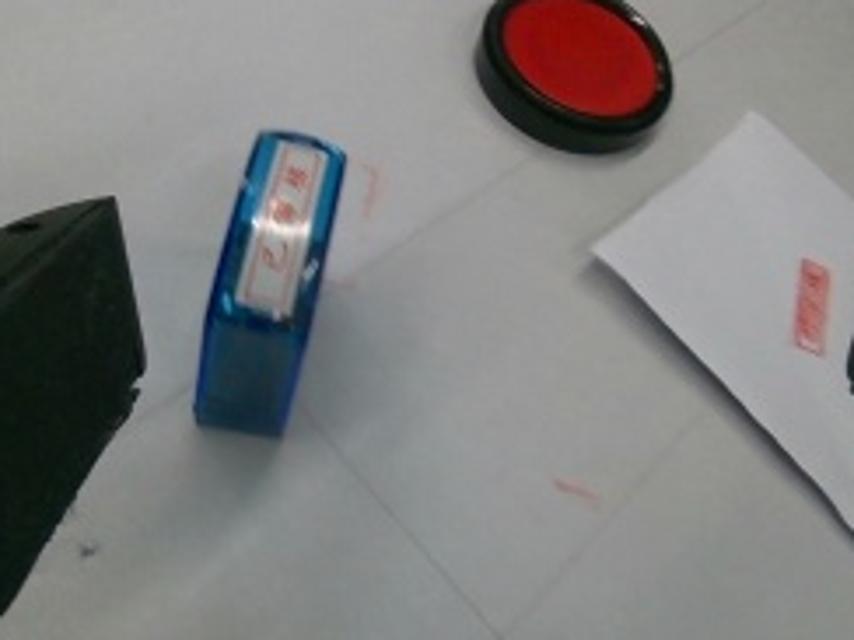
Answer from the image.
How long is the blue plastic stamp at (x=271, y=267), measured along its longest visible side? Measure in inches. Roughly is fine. Around 3 inches long.
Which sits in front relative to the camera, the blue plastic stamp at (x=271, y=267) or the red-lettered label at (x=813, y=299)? The blue plastic stamp is in front.
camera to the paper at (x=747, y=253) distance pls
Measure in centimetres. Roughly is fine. Depth: 24 centimetres.
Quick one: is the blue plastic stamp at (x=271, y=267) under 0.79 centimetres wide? no
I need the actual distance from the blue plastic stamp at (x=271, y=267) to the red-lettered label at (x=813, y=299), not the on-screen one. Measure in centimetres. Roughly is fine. roughly 18 centimetres
